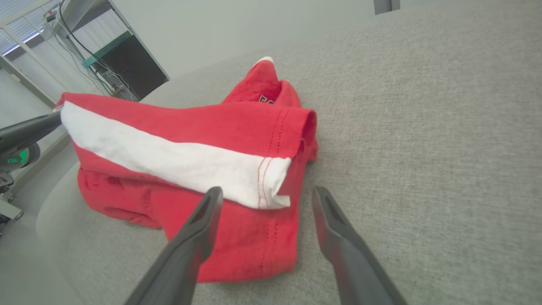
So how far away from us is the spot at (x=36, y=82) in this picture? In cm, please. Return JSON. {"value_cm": 199.1}
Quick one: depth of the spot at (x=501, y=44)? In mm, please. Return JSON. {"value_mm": 174}
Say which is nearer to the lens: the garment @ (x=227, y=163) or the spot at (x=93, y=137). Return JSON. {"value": "garment @ (x=227, y=163)"}
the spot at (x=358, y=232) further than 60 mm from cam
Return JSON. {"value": true}
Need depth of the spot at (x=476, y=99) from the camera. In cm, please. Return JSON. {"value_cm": 14.4}
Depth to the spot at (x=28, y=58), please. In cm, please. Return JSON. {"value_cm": 194.9}
